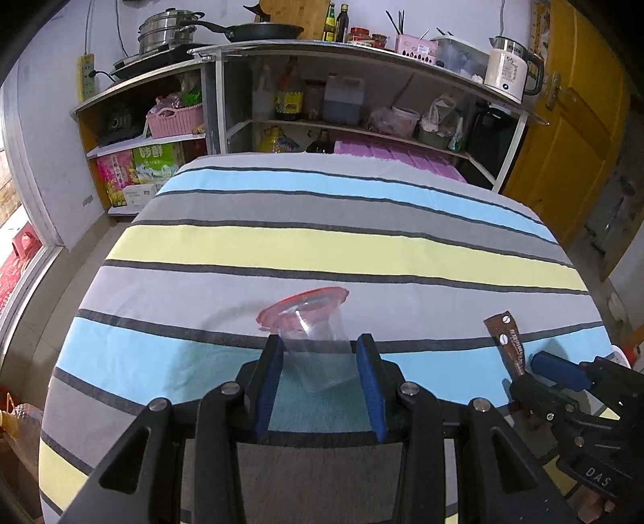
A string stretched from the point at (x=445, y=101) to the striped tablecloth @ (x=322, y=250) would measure 0.91 m.
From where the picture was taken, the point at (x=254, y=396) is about 0.07 m away.
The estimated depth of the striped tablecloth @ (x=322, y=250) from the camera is 0.18 m.
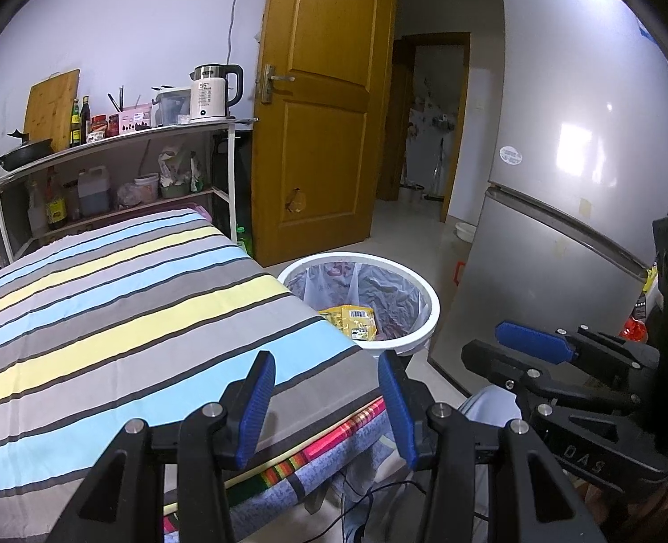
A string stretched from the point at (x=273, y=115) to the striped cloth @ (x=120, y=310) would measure 1.07 m.
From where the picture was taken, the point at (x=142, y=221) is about 0.45 m away.
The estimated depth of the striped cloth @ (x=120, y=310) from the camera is 0.23 m.
